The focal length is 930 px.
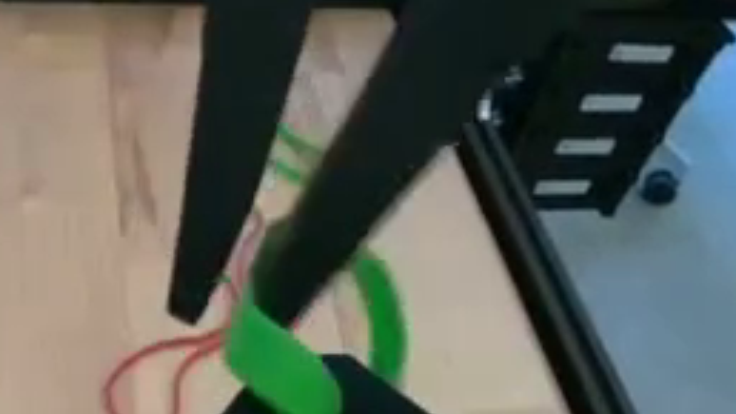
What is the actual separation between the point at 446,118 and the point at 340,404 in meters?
0.033

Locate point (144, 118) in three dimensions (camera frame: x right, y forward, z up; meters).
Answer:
(-0.121, 0.487, 0.048)

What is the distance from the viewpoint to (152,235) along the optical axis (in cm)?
43.1

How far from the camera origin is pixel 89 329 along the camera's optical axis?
38.4 cm

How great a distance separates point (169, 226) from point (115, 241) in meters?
0.028

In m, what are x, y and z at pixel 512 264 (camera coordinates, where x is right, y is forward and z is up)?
(0.069, 0.483, -0.029)

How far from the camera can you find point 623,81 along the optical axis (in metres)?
0.695

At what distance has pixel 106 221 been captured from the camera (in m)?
0.429

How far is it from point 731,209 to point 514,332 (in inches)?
59.10

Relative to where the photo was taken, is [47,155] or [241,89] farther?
[47,155]

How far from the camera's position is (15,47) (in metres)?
0.502

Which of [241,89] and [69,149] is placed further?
[69,149]

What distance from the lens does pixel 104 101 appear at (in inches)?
19.24

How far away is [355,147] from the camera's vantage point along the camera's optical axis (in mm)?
103

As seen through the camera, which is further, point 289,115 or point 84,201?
point 289,115

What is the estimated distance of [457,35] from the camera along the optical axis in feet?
0.337

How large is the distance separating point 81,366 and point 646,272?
1.407m

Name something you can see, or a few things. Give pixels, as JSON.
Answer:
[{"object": "red band", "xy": [169, 384]}, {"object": "single green band", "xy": [272, 366]}]
